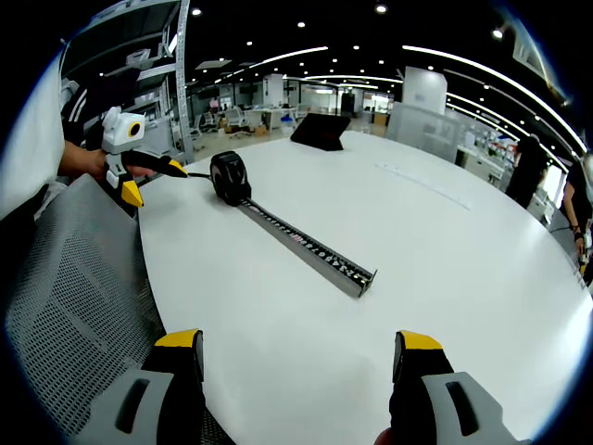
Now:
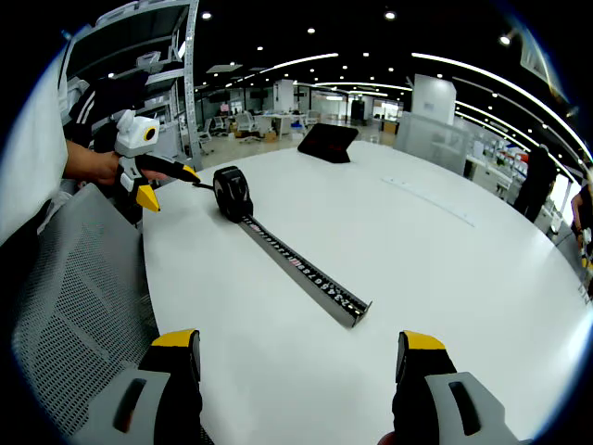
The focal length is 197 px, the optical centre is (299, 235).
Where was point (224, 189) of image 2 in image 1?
[222, 173]
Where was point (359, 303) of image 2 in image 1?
[364, 273]
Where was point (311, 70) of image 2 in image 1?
[301, 64]
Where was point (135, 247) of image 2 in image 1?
[132, 238]
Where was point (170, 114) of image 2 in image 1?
[161, 110]
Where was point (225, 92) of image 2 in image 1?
[214, 88]
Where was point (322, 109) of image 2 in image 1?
[312, 103]
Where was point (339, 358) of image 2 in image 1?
[349, 329]
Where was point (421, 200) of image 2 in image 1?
[414, 184]
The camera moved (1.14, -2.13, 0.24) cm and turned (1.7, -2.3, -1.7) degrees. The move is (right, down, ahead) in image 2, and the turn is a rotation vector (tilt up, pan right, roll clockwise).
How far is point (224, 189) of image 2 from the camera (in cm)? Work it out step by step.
Match in image 1: (222, 173)
Lens distortion: too large to triangulate
Depth by eye ≈ 29.8 cm
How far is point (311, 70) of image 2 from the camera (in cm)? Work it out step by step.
Match in image 1: (301, 64)
Lens distortion: too large to triangulate
Depth by eye ≈ 448.1 cm
